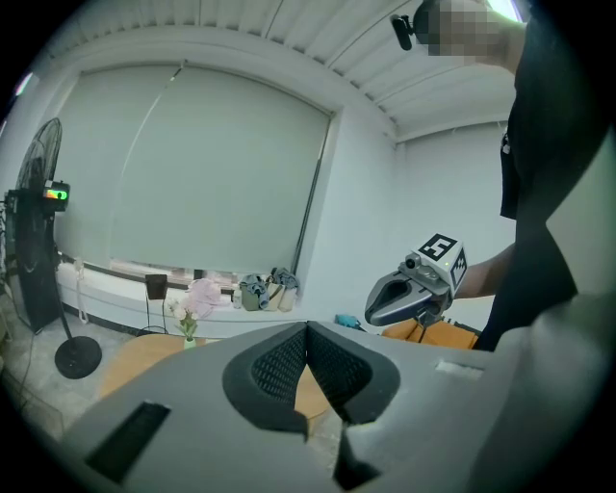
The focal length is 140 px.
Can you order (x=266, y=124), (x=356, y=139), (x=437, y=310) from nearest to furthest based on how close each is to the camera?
(x=437, y=310), (x=266, y=124), (x=356, y=139)

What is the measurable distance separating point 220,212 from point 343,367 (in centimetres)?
134.7

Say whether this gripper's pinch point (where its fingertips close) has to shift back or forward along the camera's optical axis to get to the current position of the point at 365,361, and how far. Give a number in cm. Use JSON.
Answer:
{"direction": "back", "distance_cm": 5.5}

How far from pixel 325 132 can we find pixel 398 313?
74.02 inches

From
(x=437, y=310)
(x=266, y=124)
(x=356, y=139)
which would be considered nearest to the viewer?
(x=437, y=310)

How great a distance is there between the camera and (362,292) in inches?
65.92

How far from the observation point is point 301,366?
89 millimetres

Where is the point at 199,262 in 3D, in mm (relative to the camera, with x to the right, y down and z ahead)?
(-939, 135, 1097)

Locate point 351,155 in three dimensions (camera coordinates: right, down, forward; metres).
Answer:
(0.464, -0.959, 1.343)

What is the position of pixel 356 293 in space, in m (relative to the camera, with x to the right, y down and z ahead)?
(0.580, 0.548, 1.625)

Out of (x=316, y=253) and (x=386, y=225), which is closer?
(x=316, y=253)

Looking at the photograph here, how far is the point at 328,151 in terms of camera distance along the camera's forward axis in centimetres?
134.1

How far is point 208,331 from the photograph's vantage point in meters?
0.95

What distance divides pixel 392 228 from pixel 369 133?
1231 millimetres

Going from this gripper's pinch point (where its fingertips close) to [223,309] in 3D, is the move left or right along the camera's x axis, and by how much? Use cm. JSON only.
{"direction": "left", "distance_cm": 67.5}

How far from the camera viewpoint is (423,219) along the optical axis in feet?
4.52

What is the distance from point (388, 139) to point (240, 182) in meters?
2.00

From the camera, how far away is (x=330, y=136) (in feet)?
4.46

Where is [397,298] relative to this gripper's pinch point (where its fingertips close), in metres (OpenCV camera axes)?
(0.132, 0.027, 0.087)

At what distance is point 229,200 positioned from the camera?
1137 mm

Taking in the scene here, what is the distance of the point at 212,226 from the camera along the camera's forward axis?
110.5cm

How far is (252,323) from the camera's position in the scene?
1.11 meters

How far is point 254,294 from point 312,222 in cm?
82.1

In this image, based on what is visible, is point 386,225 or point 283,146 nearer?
point 283,146

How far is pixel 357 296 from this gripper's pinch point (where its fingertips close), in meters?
1.73

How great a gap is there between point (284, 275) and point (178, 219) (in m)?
1.05

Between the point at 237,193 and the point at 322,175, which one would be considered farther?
the point at 322,175
